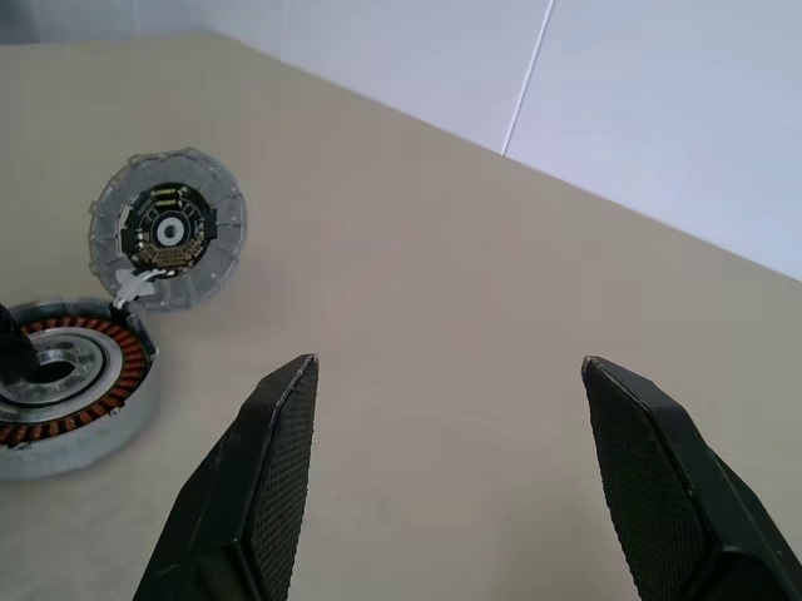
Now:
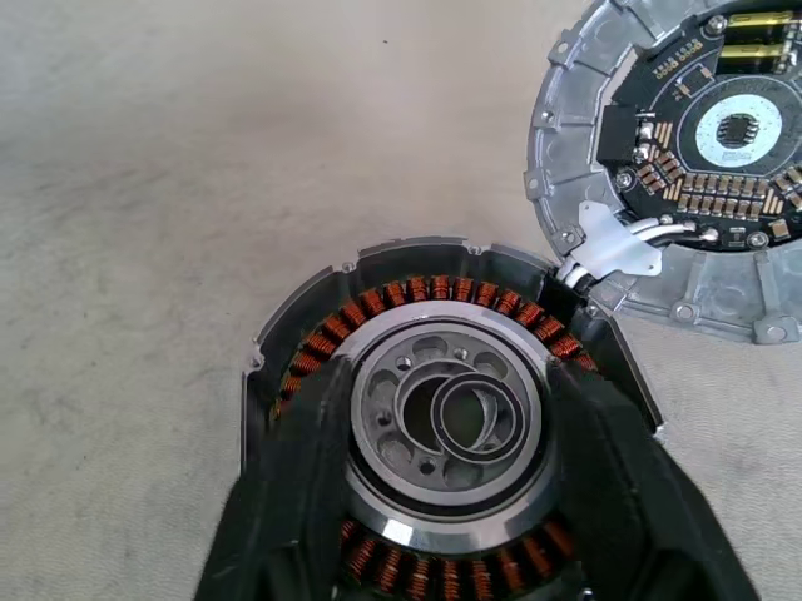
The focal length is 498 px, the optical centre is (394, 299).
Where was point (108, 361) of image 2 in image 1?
out of view
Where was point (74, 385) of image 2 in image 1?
out of view
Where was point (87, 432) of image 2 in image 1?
out of view
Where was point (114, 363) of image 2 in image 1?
out of view
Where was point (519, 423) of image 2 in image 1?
moved
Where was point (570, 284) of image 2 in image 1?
moved
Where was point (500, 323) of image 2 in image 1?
moved
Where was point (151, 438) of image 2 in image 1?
out of view
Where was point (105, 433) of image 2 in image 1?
out of view
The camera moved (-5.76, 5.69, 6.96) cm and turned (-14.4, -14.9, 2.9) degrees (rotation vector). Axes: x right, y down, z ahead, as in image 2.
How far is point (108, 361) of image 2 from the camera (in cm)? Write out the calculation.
Same point in image 1: out of view, so can't triangulate
Depth by eye ~ 13.8 cm
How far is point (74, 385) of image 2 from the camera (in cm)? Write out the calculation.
Same point in image 1: out of view, so can't triangulate
Depth by eye ~ 13.4 cm
